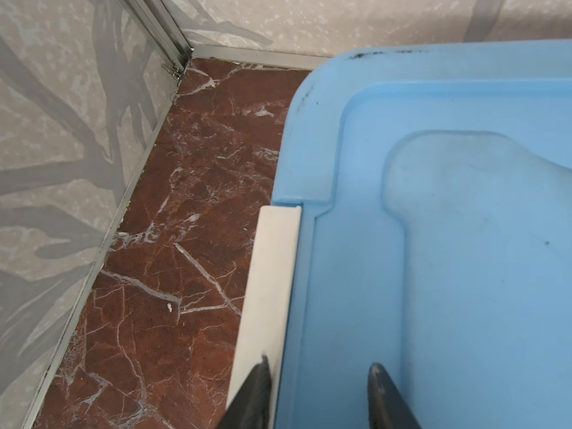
- point-to-point distance the surface at (x=55, y=163)–the surface at (x=445, y=311) (metres): 0.411
- the surface at (x=365, y=260) vs the surface at (x=67, y=419) nearer: surface at (x=365, y=260)
- the surface at (x=55, y=163) depth (metres): 0.356
- range to the surface at (x=445, y=311) (metres): 0.092
- line length the surface at (x=67, y=419) to the surface at (x=365, y=260) (metres): 0.360
- sensor-to-surface at (x=31, y=350) distance (metres): 0.371
